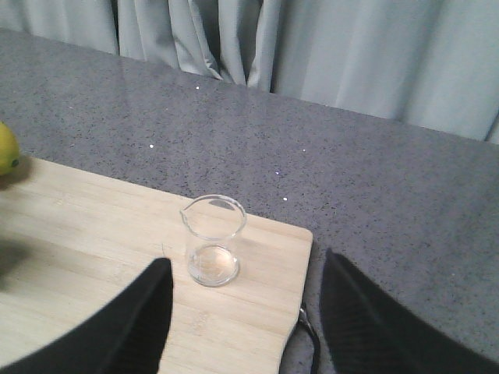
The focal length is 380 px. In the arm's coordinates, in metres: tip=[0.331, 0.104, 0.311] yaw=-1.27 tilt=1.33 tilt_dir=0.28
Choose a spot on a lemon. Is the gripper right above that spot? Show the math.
Lemon: pixel (9, 147)
Spot straight below the gripper: below the picture
Offset right in the picture: about -0.220 m
Offset up in the picture: about 0.242 m
Picture right, in the arm's axes = (cos(yaw), sin(yaw)) = (cos(-1.27), sin(-1.27)) = (0.296, -0.955)
Picture up, in the arm's axes = (-sin(yaw), cos(yaw)) = (0.955, 0.296)
Move = offset right * picture right + offset up * picture up = -0.220 * (0.296, -0.955) + 0.242 * (0.955, 0.296) = (0.166, 0.282) m
Target = tip + move = (0.331, 0.104) + (0.166, 0.282) = (0.497, 0.386) m
Length of the move = sqrt(0.166^2 + 0.282^2) = 0.327 m
Lined up (within 0.02 m)? 0.327 >= 0.02, so no
